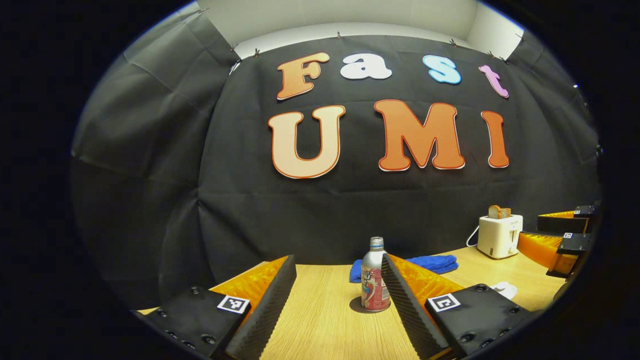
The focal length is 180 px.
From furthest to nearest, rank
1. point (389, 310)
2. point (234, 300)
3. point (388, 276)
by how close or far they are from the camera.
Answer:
point (389, 310) > point (388, 276) > point (234, 300)

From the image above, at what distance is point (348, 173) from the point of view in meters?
0.640

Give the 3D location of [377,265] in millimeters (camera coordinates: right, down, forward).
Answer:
(105, 182, 287)

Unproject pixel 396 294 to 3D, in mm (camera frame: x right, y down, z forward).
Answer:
(49, 87, 88)

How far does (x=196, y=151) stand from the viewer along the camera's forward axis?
2.127 feet

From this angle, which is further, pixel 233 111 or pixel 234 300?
pixel 233 111

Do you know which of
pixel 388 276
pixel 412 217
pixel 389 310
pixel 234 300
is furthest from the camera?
pixel 412 217

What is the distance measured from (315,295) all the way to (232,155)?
2.252ft

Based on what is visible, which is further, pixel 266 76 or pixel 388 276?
pixel 266 76

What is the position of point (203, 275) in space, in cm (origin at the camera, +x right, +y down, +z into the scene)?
(-49.9, 44.7, 52.8)

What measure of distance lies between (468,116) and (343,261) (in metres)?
0.916

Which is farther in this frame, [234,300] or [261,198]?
[261,198]

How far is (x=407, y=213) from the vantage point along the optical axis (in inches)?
23.20

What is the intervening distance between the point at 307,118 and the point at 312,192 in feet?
1.159

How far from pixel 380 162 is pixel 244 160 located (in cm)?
55.3

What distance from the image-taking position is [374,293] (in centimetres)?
28.2

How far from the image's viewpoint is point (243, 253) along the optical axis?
650 mm

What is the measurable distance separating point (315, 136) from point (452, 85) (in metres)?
0.769

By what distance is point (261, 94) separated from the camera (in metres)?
0.775

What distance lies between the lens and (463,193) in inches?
21.41

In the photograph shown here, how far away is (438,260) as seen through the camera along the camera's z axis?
435 millimetres

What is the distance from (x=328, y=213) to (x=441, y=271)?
457 millimetres

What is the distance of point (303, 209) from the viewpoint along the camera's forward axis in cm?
66.2
